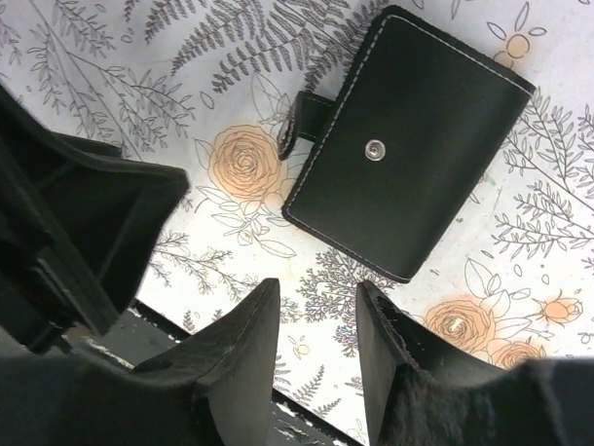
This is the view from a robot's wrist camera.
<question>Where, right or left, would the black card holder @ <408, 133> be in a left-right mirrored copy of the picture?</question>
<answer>left</answer>
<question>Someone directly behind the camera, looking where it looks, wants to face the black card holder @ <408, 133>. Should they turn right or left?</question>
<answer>right</answer>
